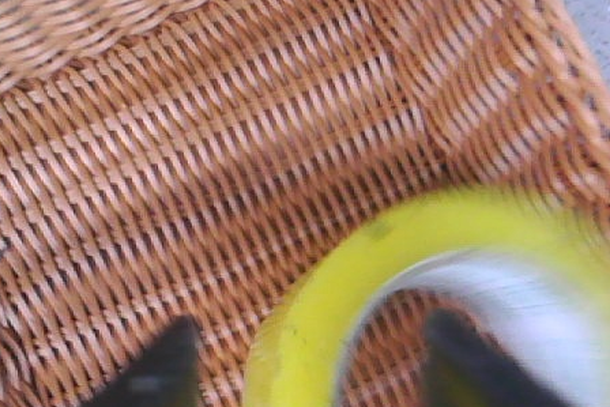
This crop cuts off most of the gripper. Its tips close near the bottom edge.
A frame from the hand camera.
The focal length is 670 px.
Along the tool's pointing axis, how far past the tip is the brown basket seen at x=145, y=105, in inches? About 5.7 inches along the axis.
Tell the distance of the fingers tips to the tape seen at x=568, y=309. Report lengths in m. About 0.124 metres from the tape seen at x=568, y=309.
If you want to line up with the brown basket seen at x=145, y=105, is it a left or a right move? left
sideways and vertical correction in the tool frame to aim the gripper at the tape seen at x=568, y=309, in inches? The gripper should go 3.3 inches to the right and 1.3 inches down.
